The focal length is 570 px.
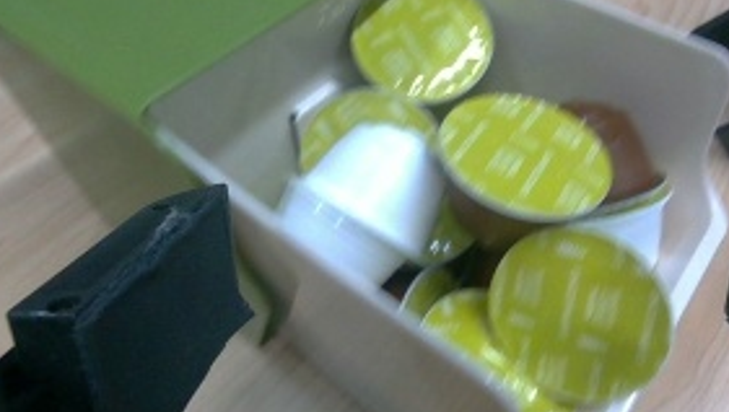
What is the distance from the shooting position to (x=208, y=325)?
0.297 ft

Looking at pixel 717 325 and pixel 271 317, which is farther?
pixel 717 325

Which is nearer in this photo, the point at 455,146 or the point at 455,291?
the point at 455,146

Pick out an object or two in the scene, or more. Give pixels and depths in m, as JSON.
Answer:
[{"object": "white rectangular plastic box", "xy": [608, 55], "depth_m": 0.190}]

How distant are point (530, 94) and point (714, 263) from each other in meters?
0.120

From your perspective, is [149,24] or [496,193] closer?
[496,193]

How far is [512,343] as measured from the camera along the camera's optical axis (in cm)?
16.8

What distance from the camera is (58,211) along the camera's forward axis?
305 millimetres

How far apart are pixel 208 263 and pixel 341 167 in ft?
0.298

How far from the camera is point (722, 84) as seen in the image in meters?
0.170

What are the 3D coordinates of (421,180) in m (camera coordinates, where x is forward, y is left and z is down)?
(0.177, -0.018, -0.008)

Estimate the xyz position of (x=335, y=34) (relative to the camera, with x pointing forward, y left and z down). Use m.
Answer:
(0.214, 0.010, -0.064)

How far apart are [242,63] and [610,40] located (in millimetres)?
125

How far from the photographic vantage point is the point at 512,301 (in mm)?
165

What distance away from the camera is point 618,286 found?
150mm

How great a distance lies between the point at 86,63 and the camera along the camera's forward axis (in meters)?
0.162

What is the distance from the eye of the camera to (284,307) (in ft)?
0.623
